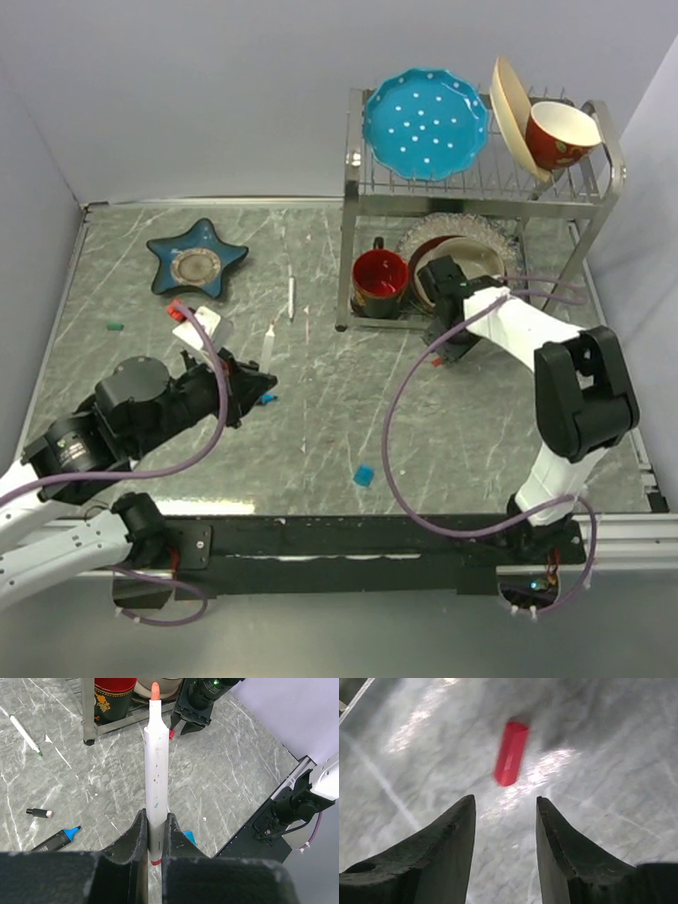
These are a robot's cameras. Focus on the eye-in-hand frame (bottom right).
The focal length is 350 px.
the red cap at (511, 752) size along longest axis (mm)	33
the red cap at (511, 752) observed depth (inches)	7
